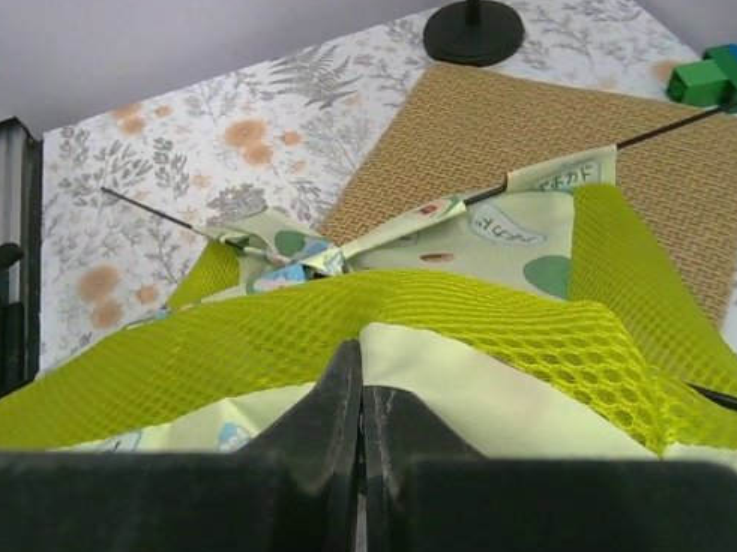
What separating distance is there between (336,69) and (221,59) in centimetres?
15.8

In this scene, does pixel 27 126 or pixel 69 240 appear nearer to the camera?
pixel 69 240

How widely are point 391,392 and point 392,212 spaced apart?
423mm

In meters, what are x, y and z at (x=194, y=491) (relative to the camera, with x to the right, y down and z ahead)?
(-0.010, 0.012, 0.033)

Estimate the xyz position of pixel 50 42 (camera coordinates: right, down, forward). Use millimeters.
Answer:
(-353, -259, 650)

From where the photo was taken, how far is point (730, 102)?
55.3cm

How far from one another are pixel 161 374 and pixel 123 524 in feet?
0.487

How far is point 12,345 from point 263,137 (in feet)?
1.027

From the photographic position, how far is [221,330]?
0.576ft

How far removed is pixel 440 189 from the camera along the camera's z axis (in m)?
0.529

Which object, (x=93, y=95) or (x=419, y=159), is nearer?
(x=419, y=159)

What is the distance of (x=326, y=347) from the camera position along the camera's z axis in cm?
16.1

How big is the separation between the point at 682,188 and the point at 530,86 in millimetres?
189

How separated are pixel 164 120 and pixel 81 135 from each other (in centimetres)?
9.9

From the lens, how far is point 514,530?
0.032 m

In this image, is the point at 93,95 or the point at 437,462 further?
the point at 93,95

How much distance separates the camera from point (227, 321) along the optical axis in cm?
17.7

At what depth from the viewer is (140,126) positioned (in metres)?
0.672

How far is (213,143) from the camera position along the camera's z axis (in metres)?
0.636

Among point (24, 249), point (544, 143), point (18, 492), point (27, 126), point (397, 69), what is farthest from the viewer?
point (27, 126)

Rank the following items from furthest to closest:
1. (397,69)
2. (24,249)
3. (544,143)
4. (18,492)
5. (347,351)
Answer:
(397,69) > (24,249) > (544,143) > (347,351) > (18,492)

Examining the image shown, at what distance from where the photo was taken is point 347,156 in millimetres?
595

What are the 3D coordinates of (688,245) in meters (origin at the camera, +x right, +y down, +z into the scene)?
(0.256, -0.025, 0.469)
